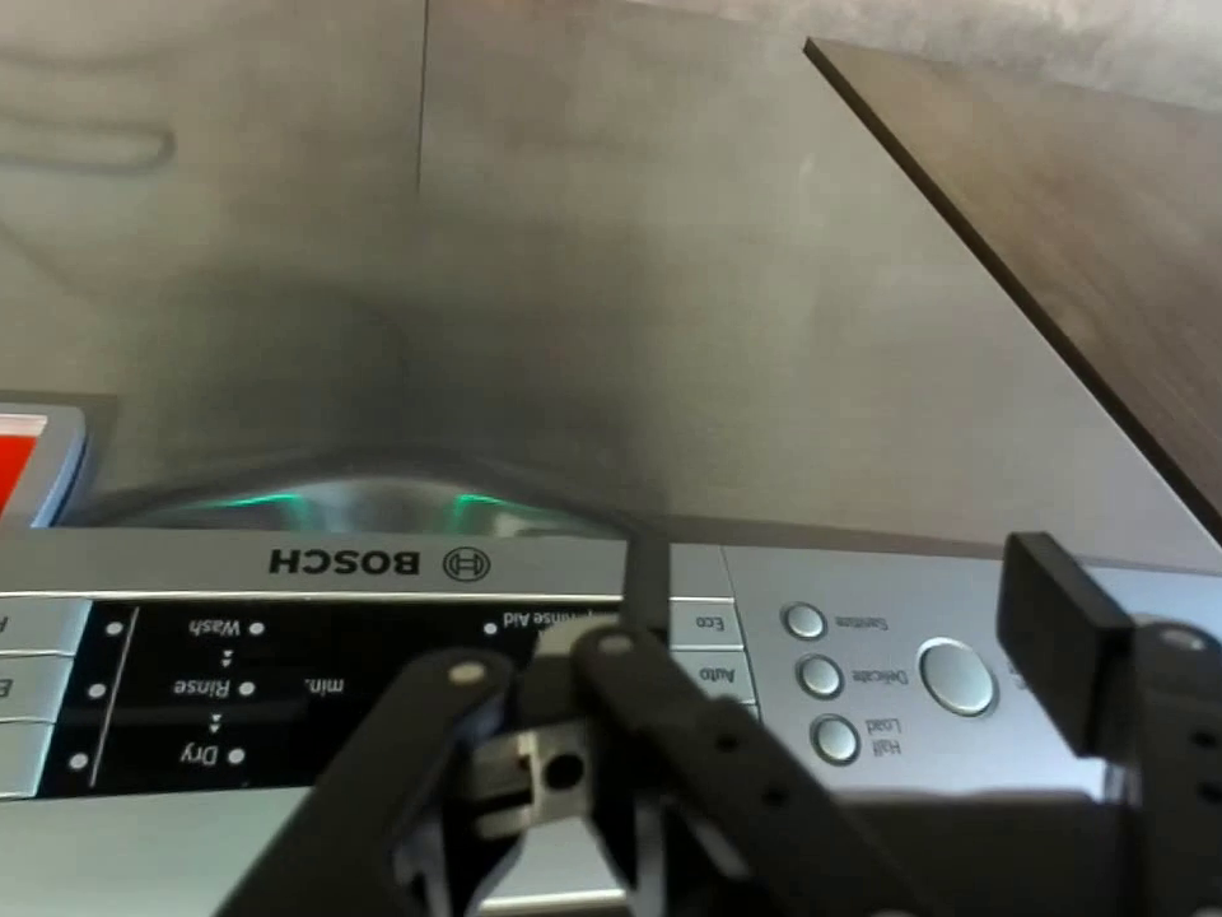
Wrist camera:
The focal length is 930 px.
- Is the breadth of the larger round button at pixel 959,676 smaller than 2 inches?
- yes
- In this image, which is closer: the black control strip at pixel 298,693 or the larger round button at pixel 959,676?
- Closer: the black control strip
